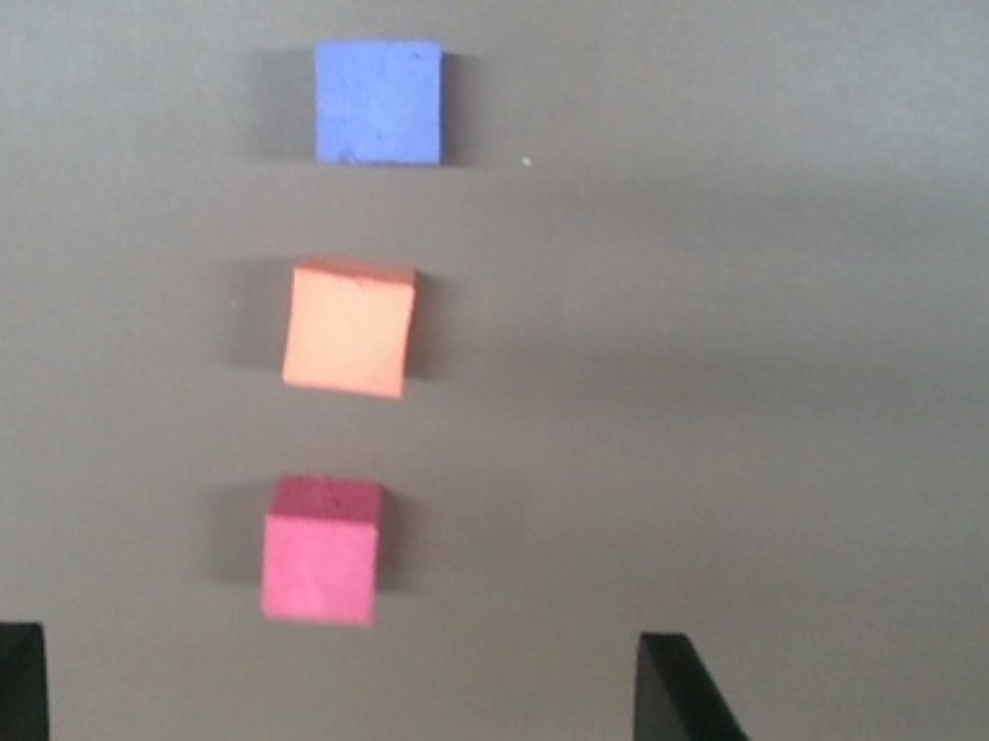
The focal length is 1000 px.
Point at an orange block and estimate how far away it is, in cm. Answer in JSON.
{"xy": [355, 305], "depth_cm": 51.2}
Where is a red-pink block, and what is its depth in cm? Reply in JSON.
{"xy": [321, 520], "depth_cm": 54.3}
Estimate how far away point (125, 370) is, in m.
0.582
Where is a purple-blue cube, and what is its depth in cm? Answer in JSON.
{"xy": [378, 86], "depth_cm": 49.2}
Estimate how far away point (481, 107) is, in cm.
55.2
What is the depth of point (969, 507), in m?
0.597
